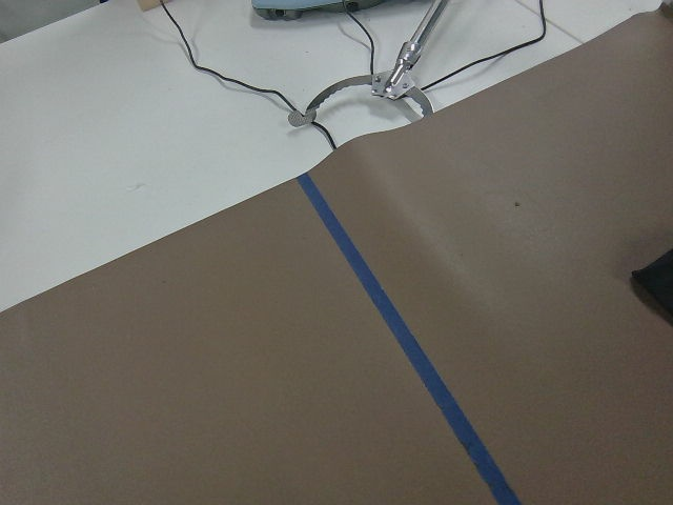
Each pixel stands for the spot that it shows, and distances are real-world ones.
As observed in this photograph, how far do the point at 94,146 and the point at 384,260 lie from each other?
1.556ft

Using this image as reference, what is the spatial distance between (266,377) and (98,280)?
162 millimetres

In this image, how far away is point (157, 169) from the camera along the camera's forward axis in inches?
23.06

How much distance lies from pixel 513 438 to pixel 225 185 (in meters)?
0.41

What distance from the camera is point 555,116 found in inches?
15.42

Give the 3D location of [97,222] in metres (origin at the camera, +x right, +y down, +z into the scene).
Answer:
(-0.270, -0.037, 0.551)

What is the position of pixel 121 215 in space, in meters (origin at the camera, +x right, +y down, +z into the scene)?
(-0.243, -0.045, 0.552)

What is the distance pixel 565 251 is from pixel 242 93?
47.8 centimetres

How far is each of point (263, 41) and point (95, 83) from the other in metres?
0.25

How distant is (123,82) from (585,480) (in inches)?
28.63

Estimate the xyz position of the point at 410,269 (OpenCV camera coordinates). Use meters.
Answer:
(0.050, 0.010, 0.332)

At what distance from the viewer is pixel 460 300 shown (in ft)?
1.03

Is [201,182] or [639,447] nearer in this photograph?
[639,447]

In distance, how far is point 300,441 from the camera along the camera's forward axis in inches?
11.03

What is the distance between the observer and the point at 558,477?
0.815 ft

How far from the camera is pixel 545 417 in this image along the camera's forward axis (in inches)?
10.46

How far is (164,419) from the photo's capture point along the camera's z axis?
301mm

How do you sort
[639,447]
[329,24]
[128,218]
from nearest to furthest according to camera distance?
[639,447] < [128,218] < [329,24]

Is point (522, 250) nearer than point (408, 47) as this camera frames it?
Yes

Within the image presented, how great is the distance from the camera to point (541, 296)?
0.31m

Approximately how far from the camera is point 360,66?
643 mm

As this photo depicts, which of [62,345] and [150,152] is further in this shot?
[150,152]

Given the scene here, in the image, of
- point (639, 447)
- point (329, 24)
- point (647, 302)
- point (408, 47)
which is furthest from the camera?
point (329, 24)
